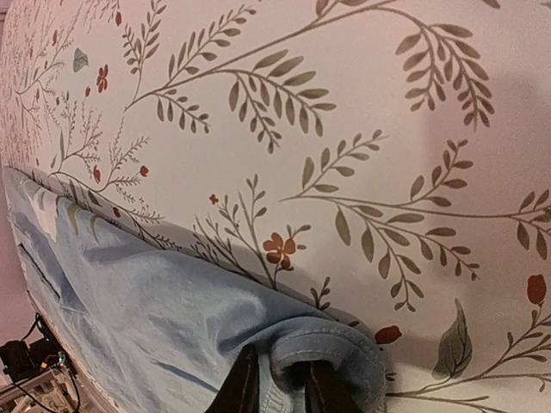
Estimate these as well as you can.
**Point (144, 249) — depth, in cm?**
13.5 centimetres.

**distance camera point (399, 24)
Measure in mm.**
64 millimetres.

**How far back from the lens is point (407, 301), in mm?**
81 millimetres.

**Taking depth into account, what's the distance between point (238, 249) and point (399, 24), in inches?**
3.7 inches.

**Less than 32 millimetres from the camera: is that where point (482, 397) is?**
Nope.

